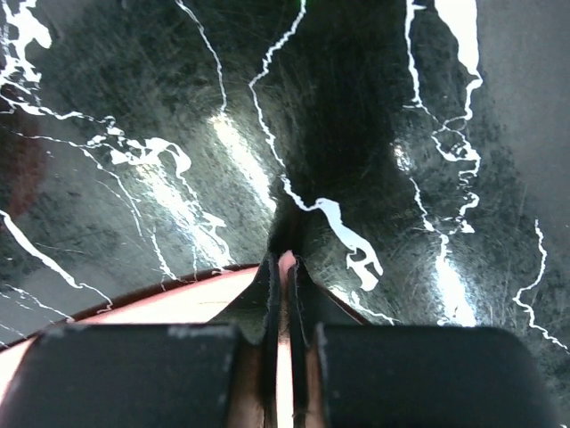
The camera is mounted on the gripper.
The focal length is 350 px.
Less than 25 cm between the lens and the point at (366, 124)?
yep
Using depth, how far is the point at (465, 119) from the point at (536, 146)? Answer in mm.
25 mm
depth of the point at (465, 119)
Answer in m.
0.106 m
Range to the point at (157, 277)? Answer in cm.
16.9 cm
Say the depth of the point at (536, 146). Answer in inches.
4.3 in
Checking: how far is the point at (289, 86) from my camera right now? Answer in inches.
4.2 in
